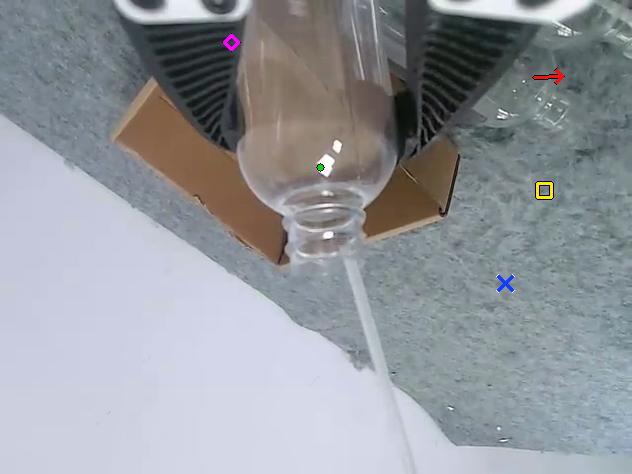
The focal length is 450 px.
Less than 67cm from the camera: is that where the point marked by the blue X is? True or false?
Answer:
True.
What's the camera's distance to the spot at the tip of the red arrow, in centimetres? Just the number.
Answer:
21.7
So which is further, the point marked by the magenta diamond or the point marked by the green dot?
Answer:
point marked by the green dot
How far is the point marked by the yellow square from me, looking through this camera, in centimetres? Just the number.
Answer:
27.2
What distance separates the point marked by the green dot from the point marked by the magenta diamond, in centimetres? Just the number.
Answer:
3.7
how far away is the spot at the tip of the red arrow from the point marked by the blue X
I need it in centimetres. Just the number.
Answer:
18.0
